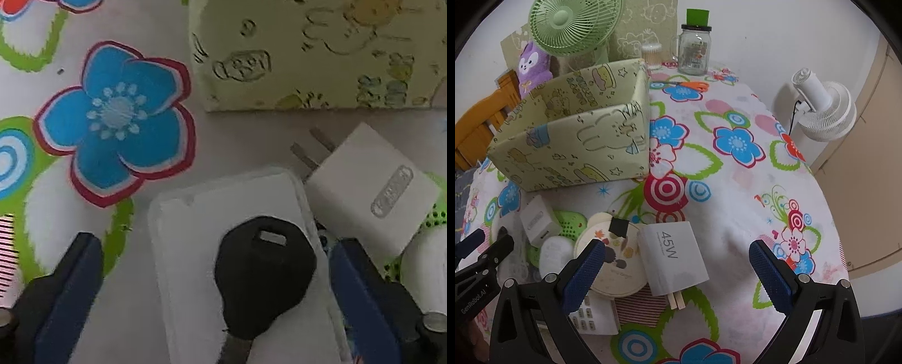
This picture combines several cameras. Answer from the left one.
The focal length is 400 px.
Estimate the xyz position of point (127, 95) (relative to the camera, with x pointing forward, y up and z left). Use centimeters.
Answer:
(19.8, 4.4, 5.0)

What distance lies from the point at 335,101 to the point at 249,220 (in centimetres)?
8.5

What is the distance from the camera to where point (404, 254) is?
14.6 cm

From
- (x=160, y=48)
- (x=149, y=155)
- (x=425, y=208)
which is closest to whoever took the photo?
(x=425, y=208)

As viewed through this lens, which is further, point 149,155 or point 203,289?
point 149,155

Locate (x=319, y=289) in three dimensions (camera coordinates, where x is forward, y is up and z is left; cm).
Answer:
(12.6, -3.6, -3.2)

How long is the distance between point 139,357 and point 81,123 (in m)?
0.115

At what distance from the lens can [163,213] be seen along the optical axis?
14.0 cm

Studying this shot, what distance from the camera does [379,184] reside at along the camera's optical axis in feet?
0.472

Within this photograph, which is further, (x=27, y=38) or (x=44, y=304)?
(x=27, y=38)

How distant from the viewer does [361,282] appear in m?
0.092

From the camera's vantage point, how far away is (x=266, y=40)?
14.5cm

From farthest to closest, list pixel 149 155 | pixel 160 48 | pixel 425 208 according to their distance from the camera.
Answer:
pixel 160 48 > pixel 149 155 > pixel 425 208

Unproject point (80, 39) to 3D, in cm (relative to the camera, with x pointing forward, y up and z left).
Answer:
(21.5, 8.3, 8.5)

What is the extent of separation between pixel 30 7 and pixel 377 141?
0.763 feet

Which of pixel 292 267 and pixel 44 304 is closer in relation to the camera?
pixel 44 304

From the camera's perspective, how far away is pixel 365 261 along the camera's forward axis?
99 mm

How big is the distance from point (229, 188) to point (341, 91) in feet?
0.254

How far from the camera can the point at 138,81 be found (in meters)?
0.202

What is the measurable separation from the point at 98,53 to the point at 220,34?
100 mm

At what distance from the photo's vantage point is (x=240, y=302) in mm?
119

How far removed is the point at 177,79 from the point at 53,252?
0.353 feet

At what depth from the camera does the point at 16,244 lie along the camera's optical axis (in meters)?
0.162
